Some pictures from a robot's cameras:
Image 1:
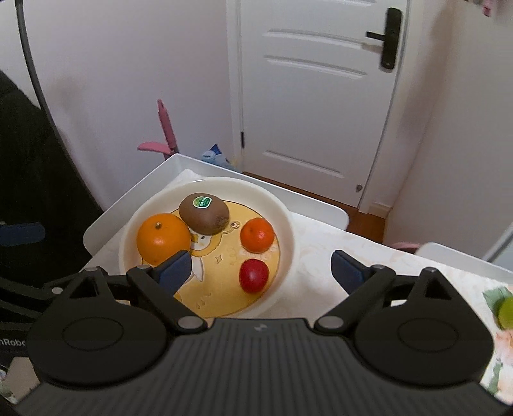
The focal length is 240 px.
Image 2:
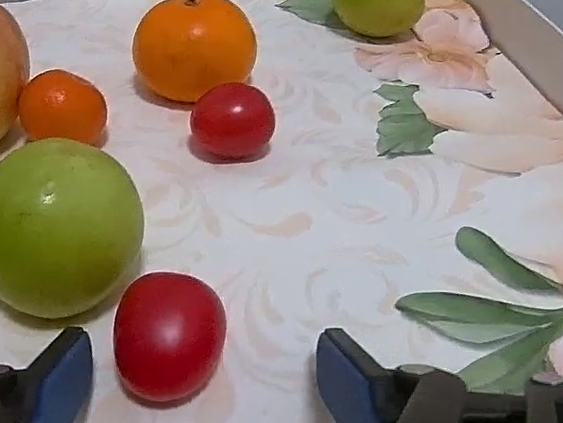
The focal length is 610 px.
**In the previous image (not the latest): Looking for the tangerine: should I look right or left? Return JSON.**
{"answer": "left"}

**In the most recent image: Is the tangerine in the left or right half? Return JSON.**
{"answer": "left"}

